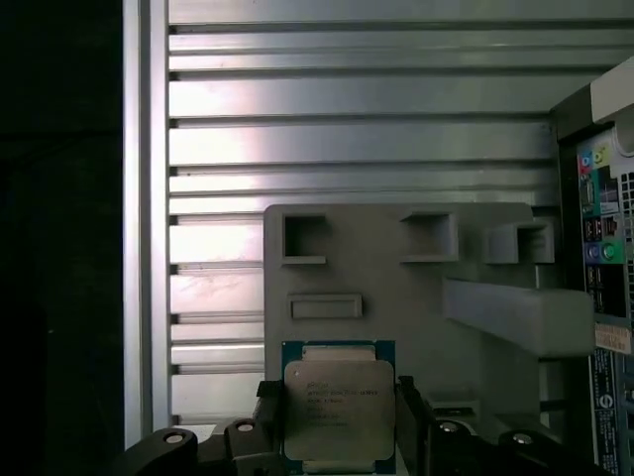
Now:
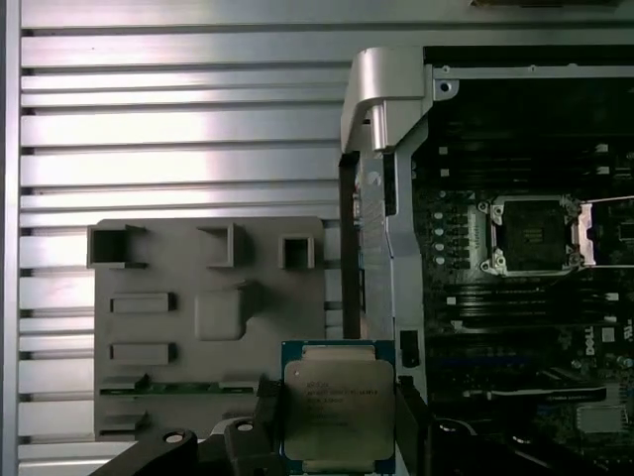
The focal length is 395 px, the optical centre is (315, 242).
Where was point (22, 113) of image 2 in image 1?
[169, 79]
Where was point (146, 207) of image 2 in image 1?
[322, 191]
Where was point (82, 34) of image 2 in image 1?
out of view
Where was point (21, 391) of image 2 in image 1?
[174, 411]
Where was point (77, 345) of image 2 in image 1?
[242, 357]
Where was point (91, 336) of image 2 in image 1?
[260, 346]
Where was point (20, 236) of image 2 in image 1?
[169, 225]
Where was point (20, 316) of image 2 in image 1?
[170, 322]
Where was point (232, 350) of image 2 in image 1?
[433, 362]
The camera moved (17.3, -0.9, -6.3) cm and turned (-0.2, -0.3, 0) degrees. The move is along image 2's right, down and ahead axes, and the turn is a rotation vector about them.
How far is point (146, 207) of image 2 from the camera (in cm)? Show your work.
Match in image 1: (322, 191)
Lens distortion: small
Corrected for the turn = (322, 191) rotated by (0.2, 0.3, 0) degrees = (324, 190)
Shift in x = 324 − 146 = 178 px
Pixels from centre = 324 − 315 = 9 px
Depth = (focal length × move right − pixels from centre × move ahead) ÷ shift = (395 × 17.3 − 9 × (-6.3)) ÷ 178 = (6833.5 − (-56.7)) ÷ 178 = 6890.2 ÷ 178 = 38.7 cm
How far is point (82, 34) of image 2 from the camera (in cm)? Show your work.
Match in image 1: out of view, so can't triangulate
Estimated depth ≈ 39.1 cm
